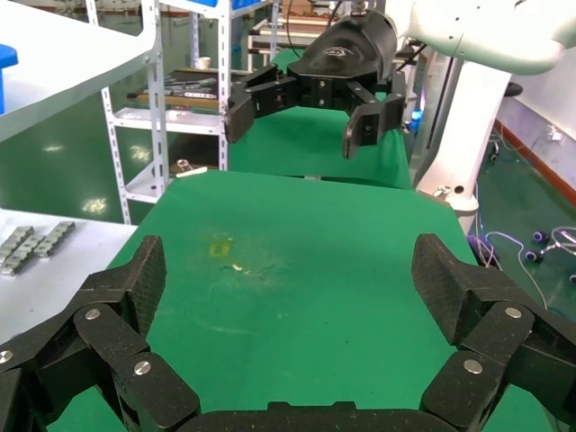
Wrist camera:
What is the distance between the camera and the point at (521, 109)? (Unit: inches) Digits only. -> 122.8
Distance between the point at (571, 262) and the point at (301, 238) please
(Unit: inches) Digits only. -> 78.7
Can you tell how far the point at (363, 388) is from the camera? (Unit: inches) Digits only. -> 17.7
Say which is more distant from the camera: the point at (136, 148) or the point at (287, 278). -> point at (136, 148)
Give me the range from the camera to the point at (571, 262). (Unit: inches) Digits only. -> 81.9
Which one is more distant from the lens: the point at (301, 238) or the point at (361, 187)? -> point at (361, 187)
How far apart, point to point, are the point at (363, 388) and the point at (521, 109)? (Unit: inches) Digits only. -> 130.7
